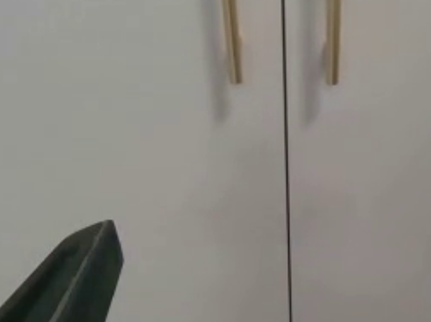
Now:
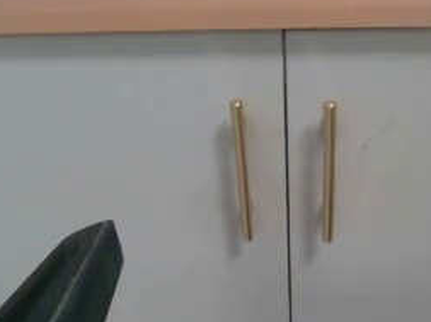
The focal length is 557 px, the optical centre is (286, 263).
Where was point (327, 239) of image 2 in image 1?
[332, 83]
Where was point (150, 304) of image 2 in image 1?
[124, 185]
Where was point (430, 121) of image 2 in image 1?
out of view
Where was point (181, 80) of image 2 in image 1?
out of view
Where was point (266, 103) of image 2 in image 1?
out of view
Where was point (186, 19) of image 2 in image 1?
out of view
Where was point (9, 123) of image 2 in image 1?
out of view
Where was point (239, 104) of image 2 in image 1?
out of view
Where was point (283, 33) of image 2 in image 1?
out of view
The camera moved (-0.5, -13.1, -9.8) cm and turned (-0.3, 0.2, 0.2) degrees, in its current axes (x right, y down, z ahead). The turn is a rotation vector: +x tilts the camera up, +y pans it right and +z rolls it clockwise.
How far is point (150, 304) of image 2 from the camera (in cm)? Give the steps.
Match in image 1: (124, 185)
Lens distortion: small
Corrected for the turn = (124, 185) rotated by (0.3, -0.2, -0.2) degrees = (121, 183)
Shift in y = 183 - 304 = -121 px
Pixels from centre = 183 - 263 = -80 px
Depth = (focal length · move down - pixels from centre · move ahead) / shift = (557 · (-13.1) - (-80) · (-9.8)) / (-121) = (-7296.7 - 784) / (-121) = -8080.7 / (-121) = 66.8 cm
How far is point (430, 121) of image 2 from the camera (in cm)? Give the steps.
Match in image 1: out of view, so can't triangulate
Depth ≈ 50.5 cm
